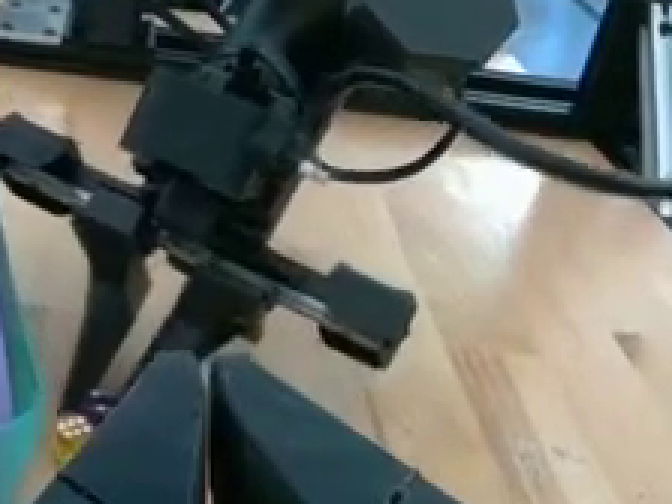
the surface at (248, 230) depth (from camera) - 37.8 cm.
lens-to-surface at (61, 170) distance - 38.7 cm.
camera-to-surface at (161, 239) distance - 38.3 cm.
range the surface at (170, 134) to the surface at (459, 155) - 37.6 cm.
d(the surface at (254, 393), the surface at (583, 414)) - 39.2 cm.
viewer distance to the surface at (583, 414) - 46.6 cm.
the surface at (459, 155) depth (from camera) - 69.2 cm.
